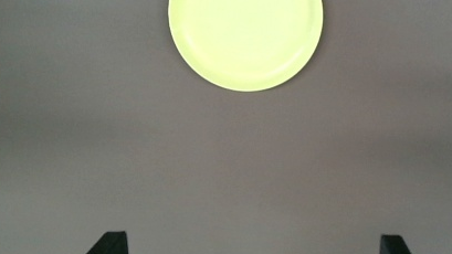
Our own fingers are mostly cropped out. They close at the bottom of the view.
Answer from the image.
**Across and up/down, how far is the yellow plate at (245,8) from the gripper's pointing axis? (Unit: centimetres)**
Move 3.5 cm left and 11.7 cm up.

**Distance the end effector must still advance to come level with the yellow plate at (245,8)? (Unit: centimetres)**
37.0 cm more.

